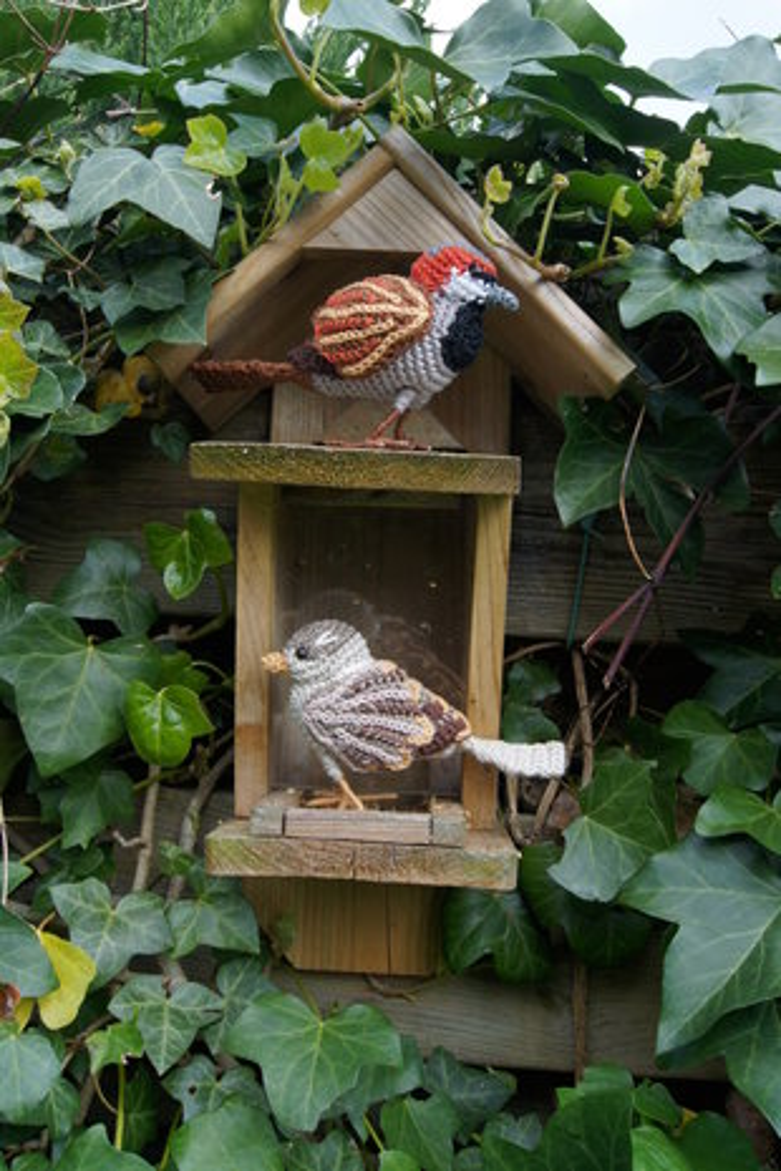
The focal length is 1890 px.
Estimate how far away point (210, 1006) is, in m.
0.907
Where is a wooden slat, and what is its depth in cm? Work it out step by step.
Pixel: (487, 650)
Opposite edges: (477, 827), (492, 497)
Span in pixels = sqrt((492 - 477)**2 + (827 - 497)**2) = 330 px
True span ~ 15.7 cm
Distance from the camera = focal length * true span / span in pixels = 1890 * 15.7 / 330 = 89.9 cm
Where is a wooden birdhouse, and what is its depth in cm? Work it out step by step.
Pixel: (376, 570)
Opposite edges: (353, 970), (399, 132)
Span in pixels = sqrt((399 - 353)**2 + (970 - 132)**2) = 839 px
True span ~ 41.3 cm
Distance from the camera = focal length * true span / span in pixels = 1890 * 41.3 / 839 = 93.0 cm
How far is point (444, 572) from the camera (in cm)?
95.6
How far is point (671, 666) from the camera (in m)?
1.029
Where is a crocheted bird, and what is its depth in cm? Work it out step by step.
Pixel: (386, 338)
Opposite edges: (207, 389), (512, 293)
Span in pixels = sqrt((512 - 207)**2 + (389 - 293)**2) = 320 px
True span ~ 14.8 cm
Distance from the camera = focal length * true span / span in pixels = 1890 * 14.8 / 320 = 87.4 cm
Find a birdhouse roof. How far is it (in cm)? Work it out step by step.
Pixel: (386, 240)
Opposite edges: (230, 275), (603, 331)
Span in pixels = sqrt((603 - 230)**2 + (331 - 275)**2) = 377 px
True span ~ 18.3 cm
Distance from the camera = focal length * true span / span in pixels = 1890 * 18.3 / 377 = 91.7 cm
